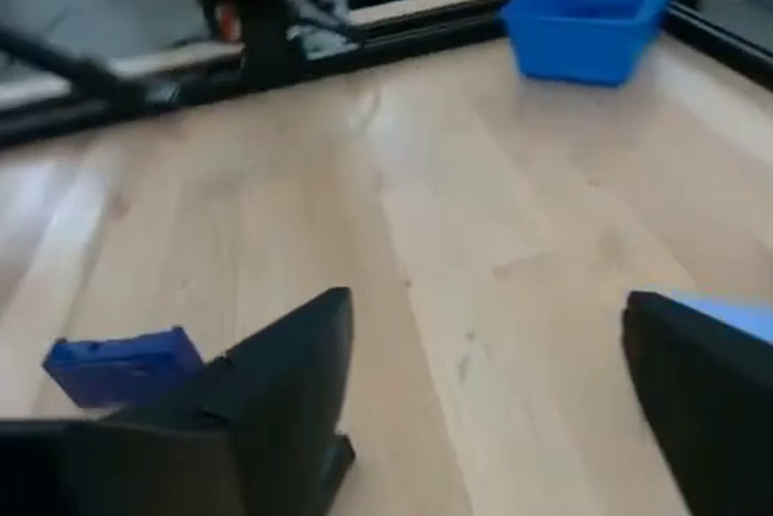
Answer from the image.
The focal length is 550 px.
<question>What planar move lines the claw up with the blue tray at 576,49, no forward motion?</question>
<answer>Jog 103 mm to the right and 28 mm up.</answer>
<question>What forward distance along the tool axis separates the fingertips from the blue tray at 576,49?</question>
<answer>That'd be 353 mm.</answer>
